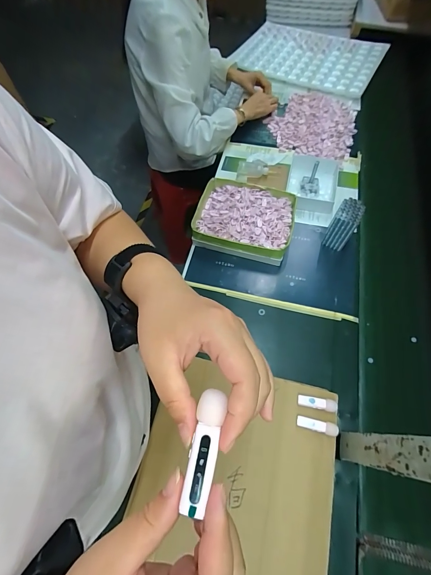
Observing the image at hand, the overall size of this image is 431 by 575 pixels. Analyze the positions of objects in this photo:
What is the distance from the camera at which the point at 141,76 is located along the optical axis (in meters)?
0.774

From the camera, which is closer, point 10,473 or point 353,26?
point 10,473

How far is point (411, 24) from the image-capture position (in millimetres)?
946

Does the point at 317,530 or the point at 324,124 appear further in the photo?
the point at 324,124

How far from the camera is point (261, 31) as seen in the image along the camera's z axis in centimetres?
107.5

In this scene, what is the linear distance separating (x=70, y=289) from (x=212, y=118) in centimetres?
74.9

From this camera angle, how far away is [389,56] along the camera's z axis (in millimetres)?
943

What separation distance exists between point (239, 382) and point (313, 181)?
0.721 meters

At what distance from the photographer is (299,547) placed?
1.492ft

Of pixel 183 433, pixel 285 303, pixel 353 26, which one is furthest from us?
pixel 353 26

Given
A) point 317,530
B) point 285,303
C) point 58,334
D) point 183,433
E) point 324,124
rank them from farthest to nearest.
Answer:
point 324,124 > point 285,303 > point 317,530 > point 58,334 > point 183,433

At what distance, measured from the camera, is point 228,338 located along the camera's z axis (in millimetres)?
186

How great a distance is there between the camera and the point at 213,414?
0.611 feet

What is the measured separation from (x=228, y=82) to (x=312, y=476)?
1142 millimetres

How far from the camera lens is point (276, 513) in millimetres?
479

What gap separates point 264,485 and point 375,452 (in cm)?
18.7

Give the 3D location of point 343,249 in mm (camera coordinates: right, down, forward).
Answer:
(314, -96, 711)

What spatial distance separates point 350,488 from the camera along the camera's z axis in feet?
1.697

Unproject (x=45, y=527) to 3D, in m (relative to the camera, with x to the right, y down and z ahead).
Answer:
(-0.114, 0.161, 0.213)

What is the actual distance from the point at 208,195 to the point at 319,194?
296 mm

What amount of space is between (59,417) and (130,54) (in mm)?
899

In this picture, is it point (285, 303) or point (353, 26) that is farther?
point (353, 26)

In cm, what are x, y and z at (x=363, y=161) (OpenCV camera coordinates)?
(43.8, -37.3, 83.5)
